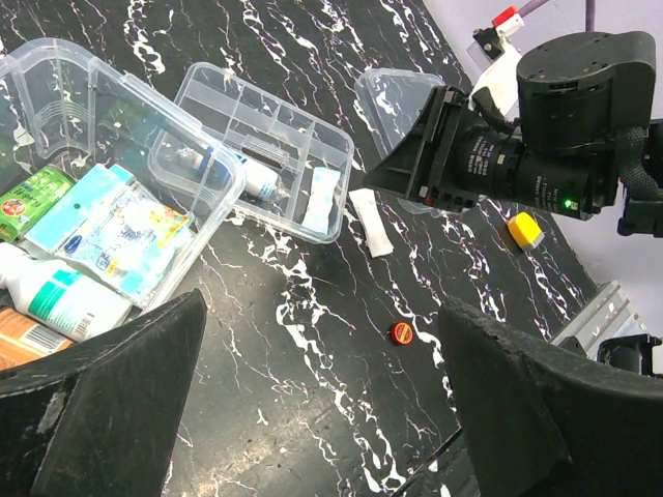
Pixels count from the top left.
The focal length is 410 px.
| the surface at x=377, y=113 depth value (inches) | 23 |
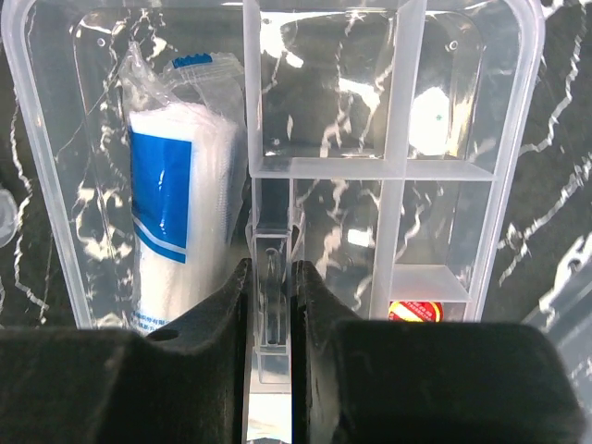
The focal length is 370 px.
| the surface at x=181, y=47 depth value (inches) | 6 |
